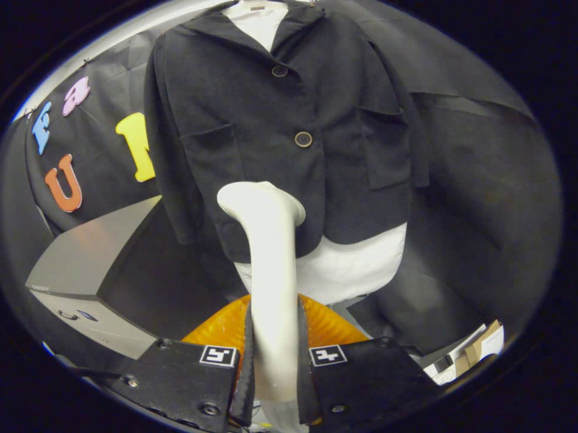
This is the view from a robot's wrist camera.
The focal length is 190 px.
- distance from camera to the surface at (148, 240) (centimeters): 27.4
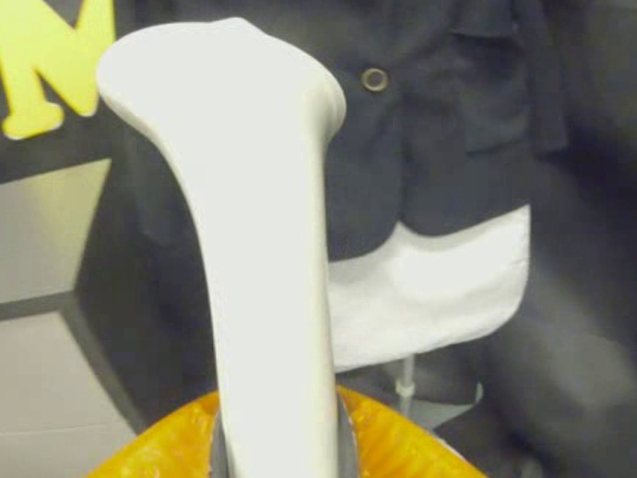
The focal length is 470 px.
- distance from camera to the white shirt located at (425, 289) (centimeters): 54.0
